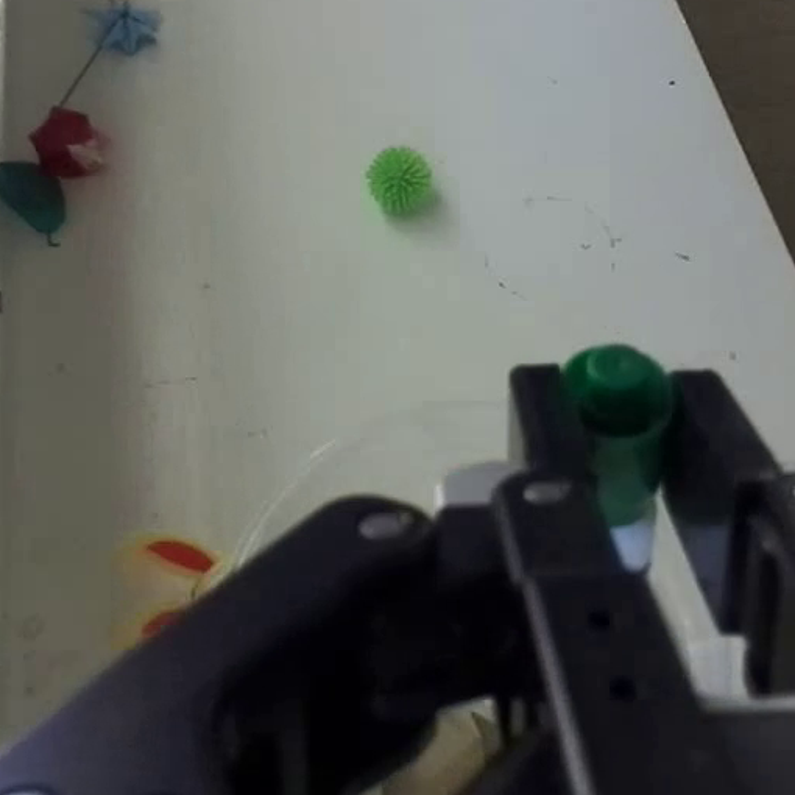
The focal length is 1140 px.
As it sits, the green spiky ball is three centimetres tall.
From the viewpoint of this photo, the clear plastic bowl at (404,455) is fifty-eight centimetres away.
